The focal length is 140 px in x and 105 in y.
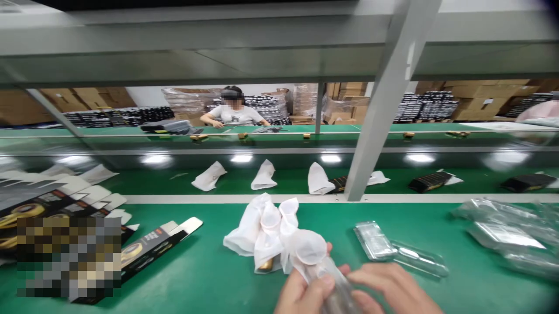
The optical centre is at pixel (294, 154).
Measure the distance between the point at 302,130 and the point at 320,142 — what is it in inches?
8.60

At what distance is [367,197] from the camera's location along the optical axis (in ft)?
1.372

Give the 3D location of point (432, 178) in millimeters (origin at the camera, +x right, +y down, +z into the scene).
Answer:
(443, 102, 445)

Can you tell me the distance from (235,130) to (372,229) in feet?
4.466

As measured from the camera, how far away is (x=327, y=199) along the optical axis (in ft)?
1.366

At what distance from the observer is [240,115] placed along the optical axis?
1408mm

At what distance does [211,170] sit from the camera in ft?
1.682

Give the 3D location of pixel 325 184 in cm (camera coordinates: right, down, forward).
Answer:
(9.3, 12.2, 41.9)

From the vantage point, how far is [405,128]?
1.527m

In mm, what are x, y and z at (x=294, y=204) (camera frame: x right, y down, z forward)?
(-2, 165, 342)

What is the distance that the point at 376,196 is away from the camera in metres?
0.419

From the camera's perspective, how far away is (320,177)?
45.8 cm

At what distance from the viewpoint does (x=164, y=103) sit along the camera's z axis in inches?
175.49

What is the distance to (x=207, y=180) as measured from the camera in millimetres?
472
